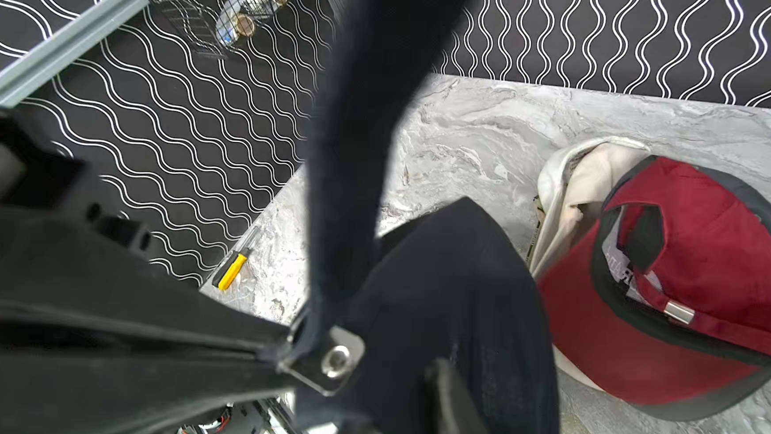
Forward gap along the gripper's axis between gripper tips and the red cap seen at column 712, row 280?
About 18.3 cm along the axis.
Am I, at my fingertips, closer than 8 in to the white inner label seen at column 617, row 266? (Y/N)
N
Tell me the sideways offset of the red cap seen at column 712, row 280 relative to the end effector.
It comes to 30.9 cm to the right.
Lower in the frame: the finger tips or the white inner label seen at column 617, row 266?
In the frame, the finger tips appear lower than the white inner label seen at column 617, row 266.
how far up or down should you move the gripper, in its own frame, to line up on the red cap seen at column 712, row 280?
The TCP, moving up or down in the gripper's frame to center on the red cap seen at column 712, row 280, needs to go 11.0 cm down.
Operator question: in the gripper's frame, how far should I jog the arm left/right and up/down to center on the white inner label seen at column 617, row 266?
It's 23.1 cm to the right and 11.5 cm down in the gripper's frame.
